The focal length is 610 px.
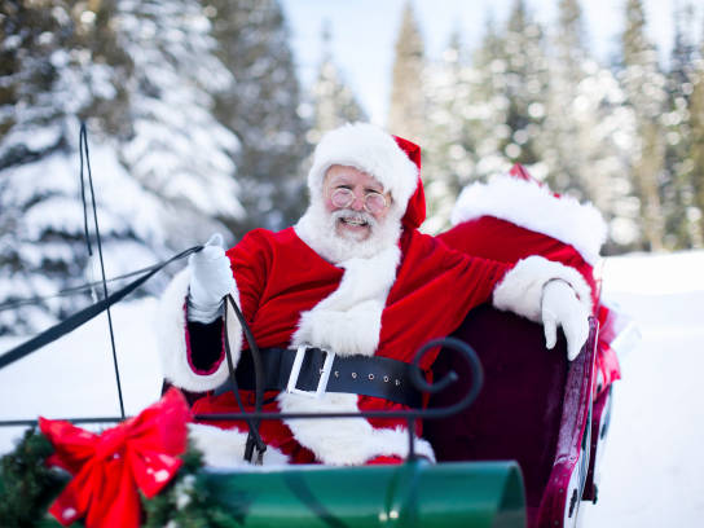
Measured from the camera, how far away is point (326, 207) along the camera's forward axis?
2719 millimetres

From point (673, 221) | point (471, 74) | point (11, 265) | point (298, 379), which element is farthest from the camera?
point (471, 74)

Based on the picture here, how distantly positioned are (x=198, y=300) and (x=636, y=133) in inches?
573

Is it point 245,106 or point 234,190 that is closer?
point 234,190

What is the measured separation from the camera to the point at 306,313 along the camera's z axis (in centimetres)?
241

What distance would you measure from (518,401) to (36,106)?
9095 millimetres

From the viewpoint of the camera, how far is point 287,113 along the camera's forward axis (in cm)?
1909

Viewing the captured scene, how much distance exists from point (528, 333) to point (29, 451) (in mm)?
1802

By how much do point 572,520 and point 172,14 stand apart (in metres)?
11.3

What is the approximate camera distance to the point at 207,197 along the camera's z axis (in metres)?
11.2

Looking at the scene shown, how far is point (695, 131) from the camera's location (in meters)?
8.35

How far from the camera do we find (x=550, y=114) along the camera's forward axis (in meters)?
16.8

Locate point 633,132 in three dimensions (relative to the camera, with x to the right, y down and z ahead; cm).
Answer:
(682, -318, 1484)

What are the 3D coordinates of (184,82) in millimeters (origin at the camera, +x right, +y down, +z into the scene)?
(-3140, -3407, 11513)

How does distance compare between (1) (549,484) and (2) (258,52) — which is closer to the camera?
(1) (549,484)

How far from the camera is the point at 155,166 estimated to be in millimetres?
10718

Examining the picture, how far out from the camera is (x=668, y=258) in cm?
911

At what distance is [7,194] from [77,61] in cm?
240

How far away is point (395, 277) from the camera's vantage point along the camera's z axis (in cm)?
259

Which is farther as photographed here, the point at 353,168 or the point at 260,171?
the point at 260,171

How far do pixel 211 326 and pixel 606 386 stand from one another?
185 cm

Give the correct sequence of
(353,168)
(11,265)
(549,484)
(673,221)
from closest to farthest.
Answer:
(549,484) → (353,168) → (11,265) → (673,221)

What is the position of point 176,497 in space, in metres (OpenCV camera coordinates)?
(-0.35, 0.47, 1.24)
